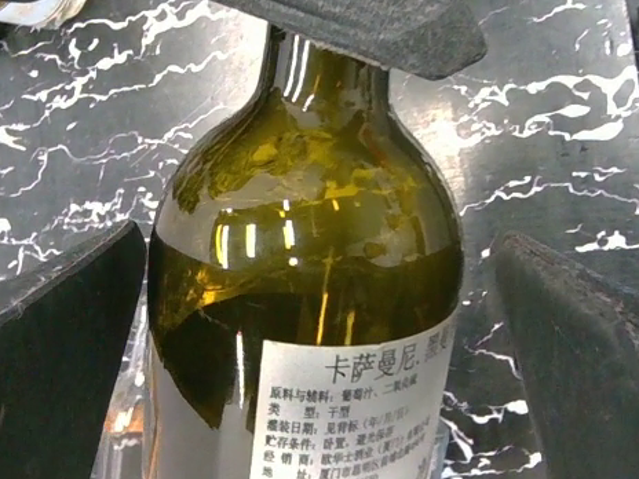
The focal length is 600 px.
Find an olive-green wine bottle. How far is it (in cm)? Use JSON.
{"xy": [317, 231], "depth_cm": 10.9}
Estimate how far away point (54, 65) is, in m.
0.490
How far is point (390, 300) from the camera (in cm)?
11.1
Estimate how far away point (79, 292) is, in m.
0.111
